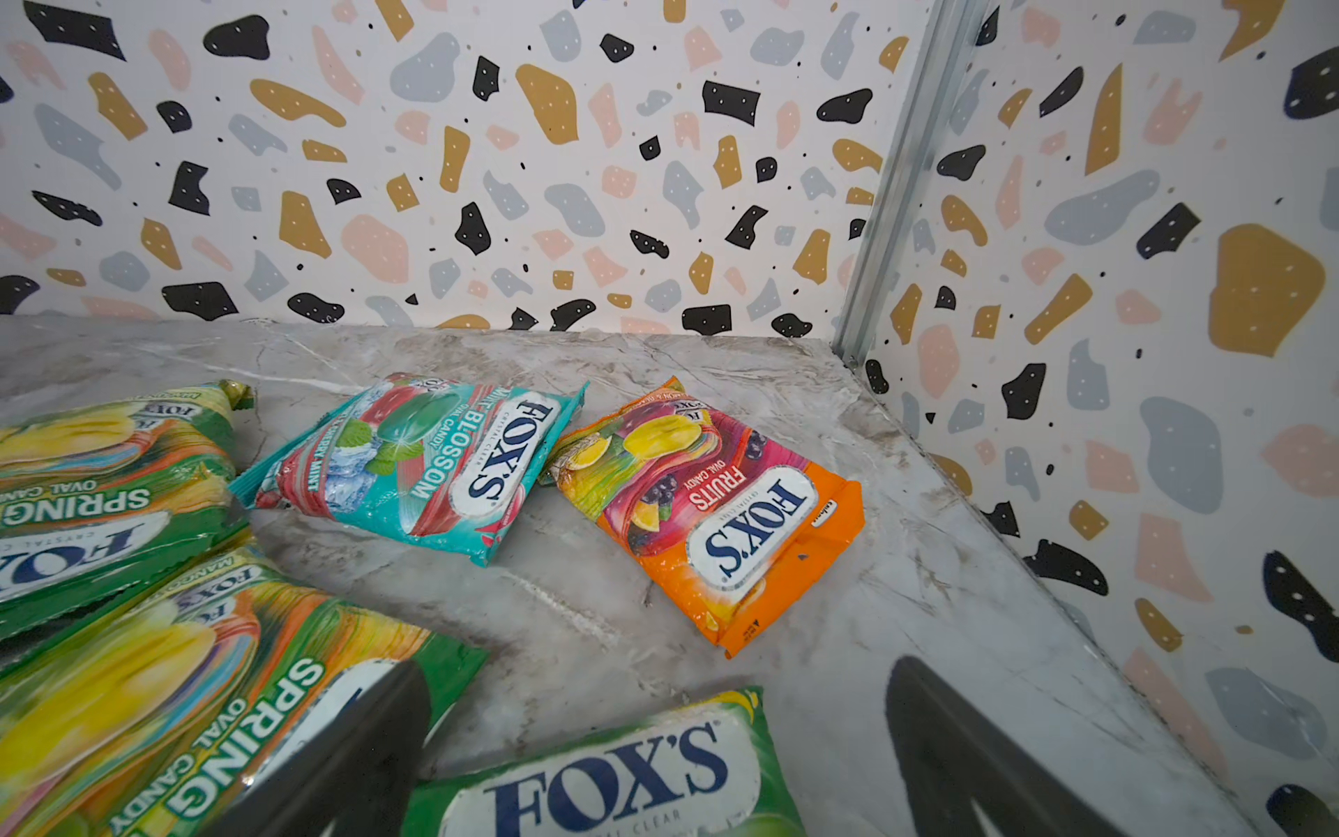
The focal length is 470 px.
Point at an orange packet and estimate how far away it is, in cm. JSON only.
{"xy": [732, 518], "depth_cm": 24.5}
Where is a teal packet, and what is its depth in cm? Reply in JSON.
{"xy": [420, 463], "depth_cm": 25.2}
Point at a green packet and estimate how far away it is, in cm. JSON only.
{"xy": [676, 774], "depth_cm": 15.2}
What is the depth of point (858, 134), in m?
0.44
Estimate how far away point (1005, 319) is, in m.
0.37
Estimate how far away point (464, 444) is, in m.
0.27
